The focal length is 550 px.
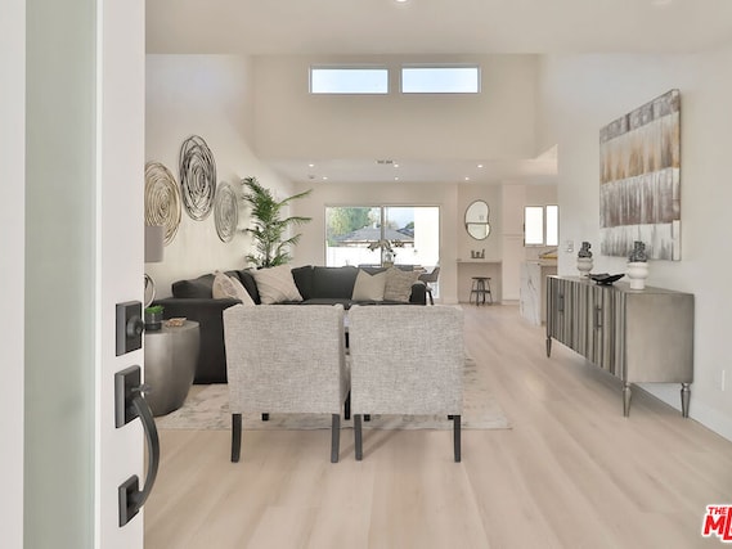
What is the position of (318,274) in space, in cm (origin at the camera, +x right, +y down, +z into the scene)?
(-66, 0, 770)

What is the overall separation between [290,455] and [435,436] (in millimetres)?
911

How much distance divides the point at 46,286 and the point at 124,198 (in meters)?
0.18

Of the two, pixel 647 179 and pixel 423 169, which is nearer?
pixel 647 179

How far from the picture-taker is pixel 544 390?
4490mm

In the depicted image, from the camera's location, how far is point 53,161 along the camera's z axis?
72 centimetres

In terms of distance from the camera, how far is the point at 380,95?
8.19 metres

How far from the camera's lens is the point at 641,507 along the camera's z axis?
2.47m

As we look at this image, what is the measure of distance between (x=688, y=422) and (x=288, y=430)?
263 centimetres

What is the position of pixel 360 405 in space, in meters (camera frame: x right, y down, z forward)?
(-0.03, 0.70, 2.94)

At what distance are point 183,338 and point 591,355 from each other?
310 cm

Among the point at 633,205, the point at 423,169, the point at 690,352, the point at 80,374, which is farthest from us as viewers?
the point at 423,169

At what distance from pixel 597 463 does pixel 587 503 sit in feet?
1.75

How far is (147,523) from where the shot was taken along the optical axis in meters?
2.27

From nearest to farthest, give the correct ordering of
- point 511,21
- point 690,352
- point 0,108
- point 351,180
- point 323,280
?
point 0,108 → point 511,21 → point 690,352 → point 323,280 → point 351,180

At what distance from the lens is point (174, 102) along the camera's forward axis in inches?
208

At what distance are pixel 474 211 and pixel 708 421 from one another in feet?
26.8

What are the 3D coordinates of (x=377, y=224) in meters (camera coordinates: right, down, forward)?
(0.24, -1.05, 11.57)

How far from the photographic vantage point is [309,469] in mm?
2888

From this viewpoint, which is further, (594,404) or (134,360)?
(594,404)

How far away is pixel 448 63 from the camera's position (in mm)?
8369

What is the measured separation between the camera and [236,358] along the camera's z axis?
2.91 meters

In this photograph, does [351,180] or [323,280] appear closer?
[323,280]
